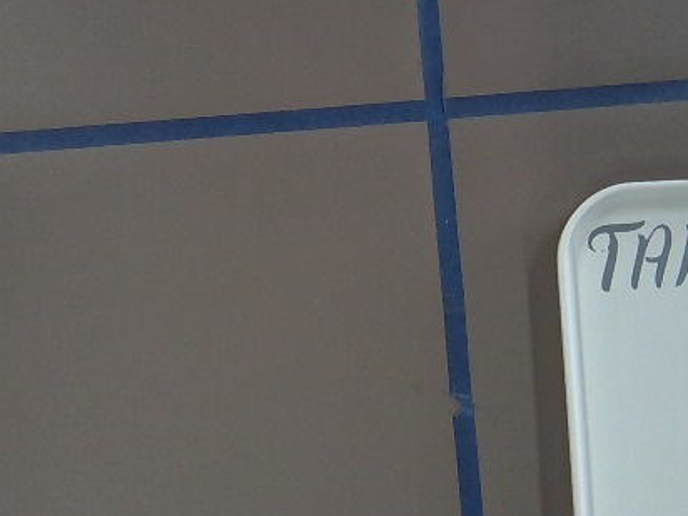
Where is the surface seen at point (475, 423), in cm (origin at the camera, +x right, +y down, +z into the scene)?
(6.0, 7.6, 35.6)

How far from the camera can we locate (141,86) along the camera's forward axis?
357 mm

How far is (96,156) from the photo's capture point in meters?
0.356

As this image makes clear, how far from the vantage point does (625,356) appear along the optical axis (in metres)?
0.355

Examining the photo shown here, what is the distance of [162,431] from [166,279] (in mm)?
69

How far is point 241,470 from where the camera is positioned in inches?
13.95

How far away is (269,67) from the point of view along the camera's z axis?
1.175 ft

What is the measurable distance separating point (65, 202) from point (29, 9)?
91 millimetres

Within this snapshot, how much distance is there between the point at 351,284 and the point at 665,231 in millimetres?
146

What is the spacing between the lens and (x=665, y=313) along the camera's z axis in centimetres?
35.6

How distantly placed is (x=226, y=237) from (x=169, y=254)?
0.027 m

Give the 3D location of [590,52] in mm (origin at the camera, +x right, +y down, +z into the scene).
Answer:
(115, -96, 360)

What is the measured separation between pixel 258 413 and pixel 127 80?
164 mm

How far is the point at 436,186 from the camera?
0.358 meters

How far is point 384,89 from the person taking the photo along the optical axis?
35.9 cm

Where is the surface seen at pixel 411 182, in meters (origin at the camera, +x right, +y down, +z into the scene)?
(0.031, -0.035, 0.358)

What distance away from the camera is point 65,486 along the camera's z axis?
1.159 feet

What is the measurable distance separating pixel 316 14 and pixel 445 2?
0.060m
